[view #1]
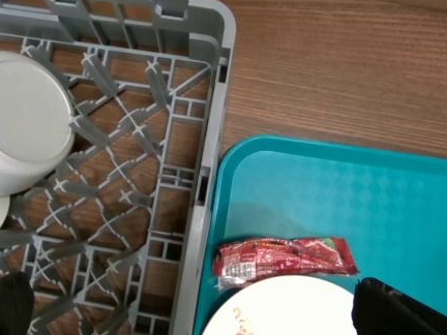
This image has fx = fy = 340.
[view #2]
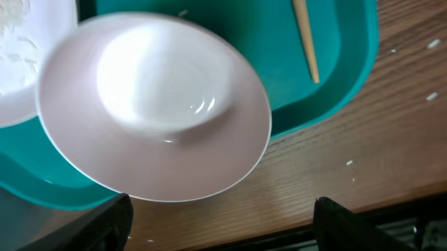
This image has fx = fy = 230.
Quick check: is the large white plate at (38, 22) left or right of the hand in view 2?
Left.

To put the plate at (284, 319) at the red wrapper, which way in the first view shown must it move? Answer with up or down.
Up.

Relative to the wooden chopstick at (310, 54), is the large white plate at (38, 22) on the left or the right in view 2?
Left.

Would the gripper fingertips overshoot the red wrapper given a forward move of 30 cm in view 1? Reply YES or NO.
YES.

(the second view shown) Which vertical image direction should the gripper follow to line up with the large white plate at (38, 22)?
Up.

